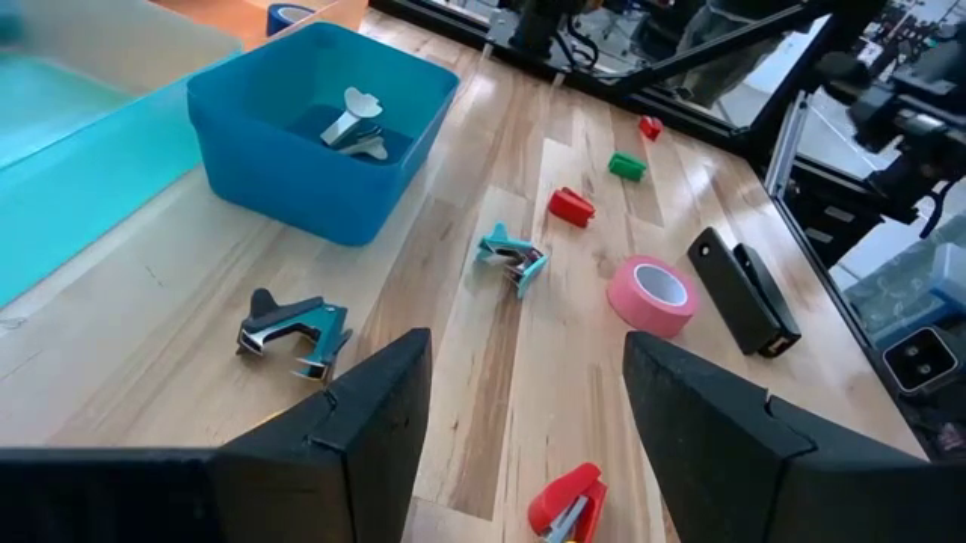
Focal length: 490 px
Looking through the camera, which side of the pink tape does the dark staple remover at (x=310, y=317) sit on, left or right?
left

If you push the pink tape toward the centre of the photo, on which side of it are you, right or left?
right

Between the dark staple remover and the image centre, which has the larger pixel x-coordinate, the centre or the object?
the centre

